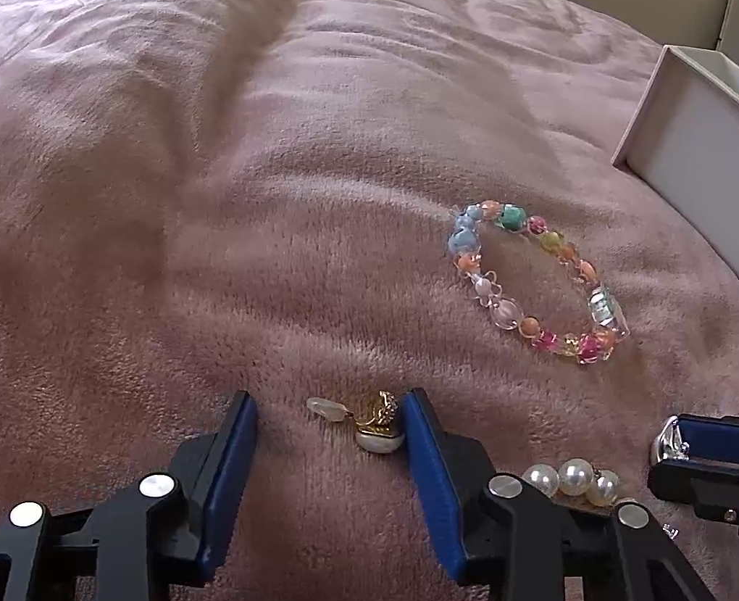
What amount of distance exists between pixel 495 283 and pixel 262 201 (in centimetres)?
9.1

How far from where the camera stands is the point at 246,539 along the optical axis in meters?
0.093

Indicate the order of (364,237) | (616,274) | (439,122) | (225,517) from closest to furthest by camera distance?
(225,517)
(364,237)
(616,274)
(439,122)

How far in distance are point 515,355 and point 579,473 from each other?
1.75 inches

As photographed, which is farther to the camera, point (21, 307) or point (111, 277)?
point (111, 277)

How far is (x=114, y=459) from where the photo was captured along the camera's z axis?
0.097 m

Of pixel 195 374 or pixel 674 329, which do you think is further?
pixel 674 329

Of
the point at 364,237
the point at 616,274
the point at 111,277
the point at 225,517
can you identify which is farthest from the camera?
the point at 616,274

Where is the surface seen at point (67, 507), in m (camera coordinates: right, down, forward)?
(-0.075, 0.053, 0.084)

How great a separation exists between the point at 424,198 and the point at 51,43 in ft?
0.867

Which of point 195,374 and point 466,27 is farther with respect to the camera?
point 466,27

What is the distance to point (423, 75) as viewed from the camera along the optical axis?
0.805ft

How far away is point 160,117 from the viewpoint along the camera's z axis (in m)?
0.173

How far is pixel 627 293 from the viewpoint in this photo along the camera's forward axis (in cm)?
18.0

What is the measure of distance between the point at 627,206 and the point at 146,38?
292 millimetres

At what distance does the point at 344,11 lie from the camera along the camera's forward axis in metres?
0.313

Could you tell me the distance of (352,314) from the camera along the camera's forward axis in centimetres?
13.8

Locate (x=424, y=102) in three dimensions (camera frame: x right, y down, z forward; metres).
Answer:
(0.031, -0.105, 0.221)

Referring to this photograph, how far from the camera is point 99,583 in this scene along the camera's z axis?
0.048 m

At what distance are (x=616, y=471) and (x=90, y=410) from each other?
16.6 centimetres

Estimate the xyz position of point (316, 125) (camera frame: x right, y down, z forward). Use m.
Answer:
(-0.023, -0.078, 0.188)

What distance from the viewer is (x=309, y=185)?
0.553 ft

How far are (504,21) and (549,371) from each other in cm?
48.2
